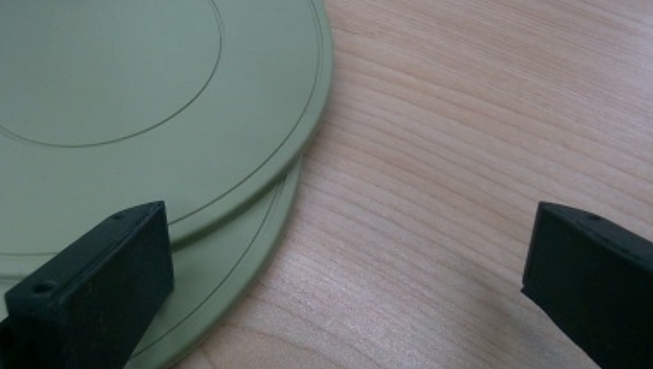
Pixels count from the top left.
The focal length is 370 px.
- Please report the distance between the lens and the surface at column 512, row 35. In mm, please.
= 168
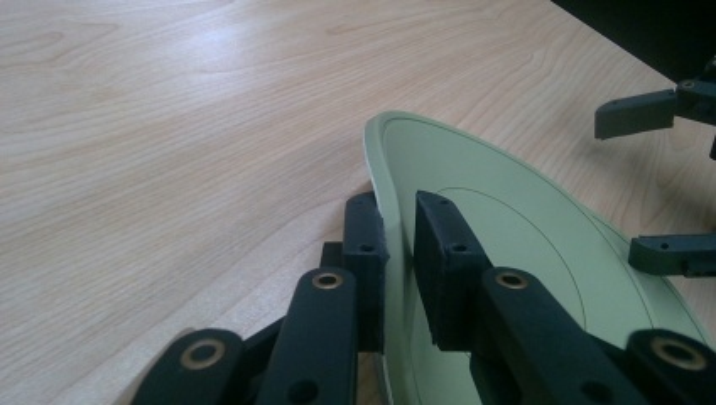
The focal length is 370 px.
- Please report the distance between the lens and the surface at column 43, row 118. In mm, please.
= 152
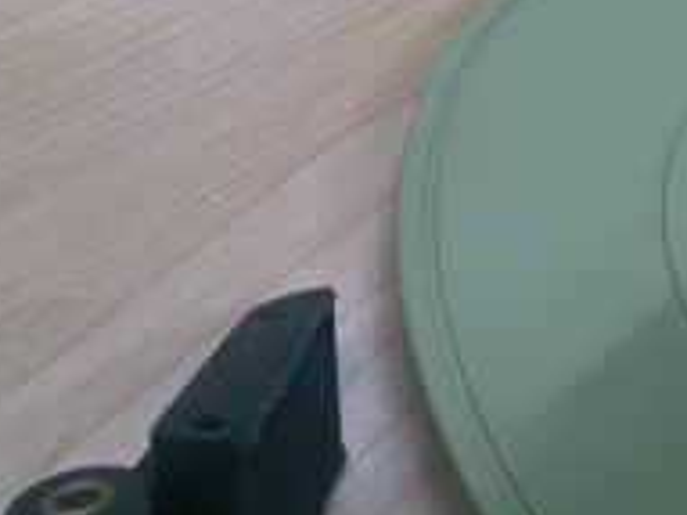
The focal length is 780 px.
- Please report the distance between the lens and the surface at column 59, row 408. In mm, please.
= 109
